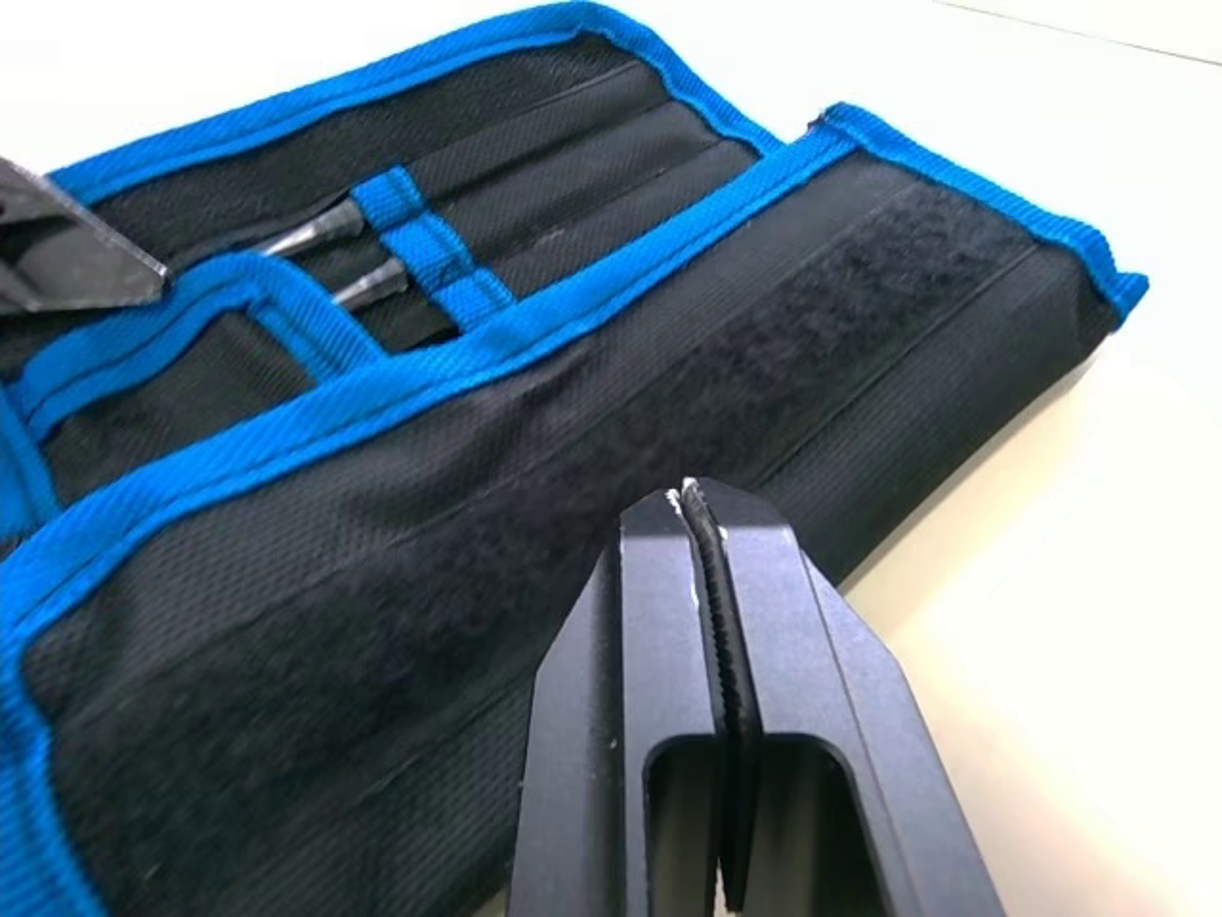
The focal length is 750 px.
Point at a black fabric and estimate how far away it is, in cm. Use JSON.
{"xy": [235, 373], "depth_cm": 13.8}
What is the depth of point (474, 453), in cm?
10.9
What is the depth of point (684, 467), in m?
0.112
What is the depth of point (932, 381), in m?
0.121
